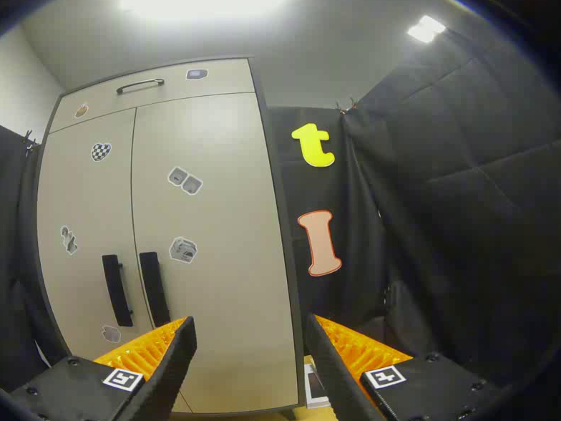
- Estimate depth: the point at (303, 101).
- Looks like 119.8 centimeters.
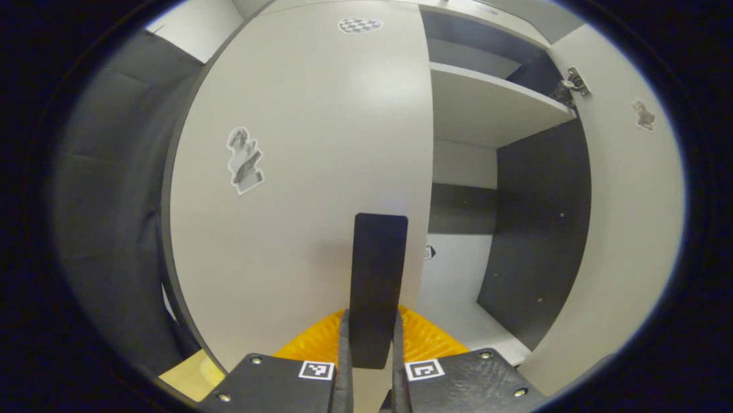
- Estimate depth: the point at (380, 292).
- Looks like 10.6 centimeters.
